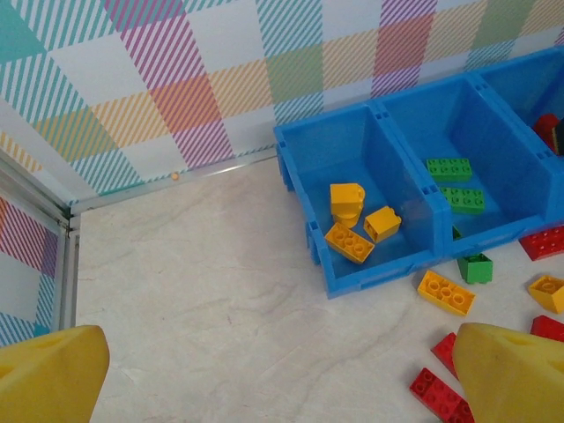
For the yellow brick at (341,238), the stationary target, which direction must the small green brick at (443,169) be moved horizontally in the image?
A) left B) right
A
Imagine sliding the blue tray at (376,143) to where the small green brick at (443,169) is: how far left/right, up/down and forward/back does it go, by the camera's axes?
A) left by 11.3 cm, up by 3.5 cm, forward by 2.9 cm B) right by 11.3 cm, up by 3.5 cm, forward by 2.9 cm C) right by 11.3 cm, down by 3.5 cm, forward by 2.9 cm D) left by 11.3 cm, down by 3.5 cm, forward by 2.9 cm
C
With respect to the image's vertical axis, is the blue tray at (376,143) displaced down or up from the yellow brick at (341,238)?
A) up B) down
A
